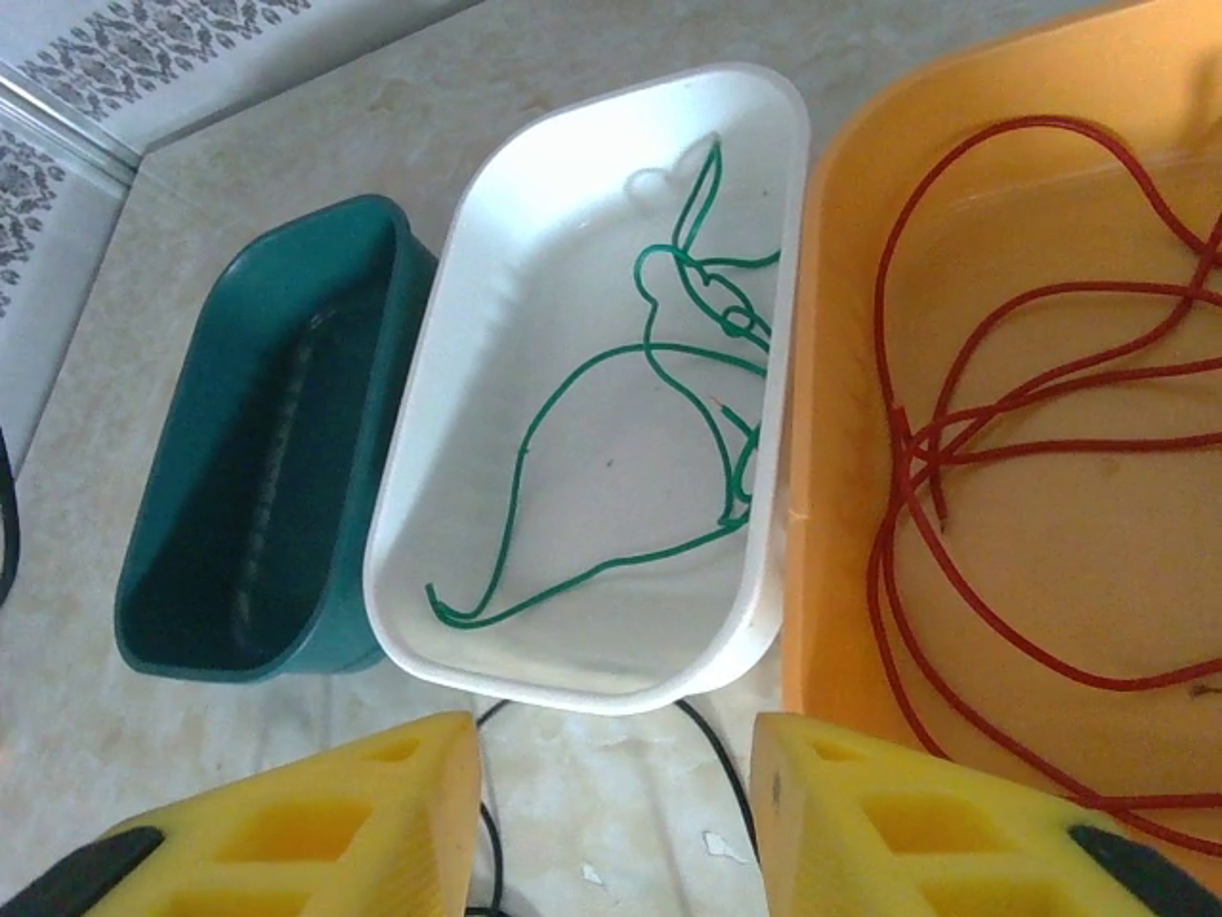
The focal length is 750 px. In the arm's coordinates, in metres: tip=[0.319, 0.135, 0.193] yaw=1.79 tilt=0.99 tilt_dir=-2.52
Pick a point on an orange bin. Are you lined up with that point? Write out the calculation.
Orange bin: pixel (1093, 553)
Where the gripper would land if lowered vertically: (900, 780)
Gap right in the image ≈ 0.067 m
Gap up in the image ≈ 0.063 m
Image right, in the arm's axes = (cos(yaw), sin(yaw)) = (cos(1.79), sin(1.79)) = (-0.217, 0.976)
Image up, in the arm's axes = (-sin(yaw), cos(yaw)) = (-0.976, -0.217)
Move = gap right * image right + gap up * image up = 0.067 * (-0.217, 0.976) + 0.063 * (-0.976, -0.217) = (-0.076, 0.052) m
New position = tip + move = (0.319, 0.135) + (-0.076, 0.052) = (0.243, 0.187) m
Length of the move = sqrt((-0.076)^2 + 0.052^2) = 0.092 m
Lined up (within 0.02 m)? 0.092 >= 0.02, so no
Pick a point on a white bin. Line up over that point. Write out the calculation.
White bin: pixel (531, 291)
Where the gripper would land if lowered vertically: (900, 780)
Gap right in the image ≈ -0.137 m
Gap up in the image ≈ 0.227 m
Image right, in the arm's axes = (cos(yaw), sin(yaw)) = (cos(1.79), sin(1.79)) = (-0.217, 0.976)
Image up, in the arm's axes = (-sin(yaw), cos(yaw)) = (-0.976, -0.217)
Move = gap right * image right + gap up * image up = -0.137 * (-0.217, 0.976) + 0.227 * (-0.976, -0.217) = (-0.192, -0.183) m
New position = tip + move = (0.319, 0.135) + (-0.192, -0.183) = (0.127, -0.048) m
Length of the move = sqrt((-0.192)^2 + (-0.183)^2) = 0.265 m
Lined up to begin with (within 0.02 m)? 0.265 >= 0.02, so no
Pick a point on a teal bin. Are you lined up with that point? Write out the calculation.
Teal bin: pixel (239, 583)
Where the gripper would land if lowered vertically: (900, 780)
Gap right in the image ≈ -0.341 m
Gap up in the image ≈ 0.109 m
Image right, in the arm's axes = (cos(yaw), sin(yaw)) = (cos(1.79), sin(1.79)) = (-0.217, 0.976)
Image up, in the arm's axes = (-sin(yaw), cos(yaw)) = (-0.976, -0.217)
Move = gap right * image right + gap up * image up = -0.341 * (-0.217, 0.976) + 0.109 * (-0.976, -0.217) = (-0.032, -0.356) m
New position = tip + move = (0.319, 0.135) + (-0.032, -0.356) = (0.287, -0.221) m
Length of the move = sqrt((-0.032)^2 + (-0.356)^2) = 0.357 m
Lined up (within 0.02 m)? 0.357 >= 0.02, so no
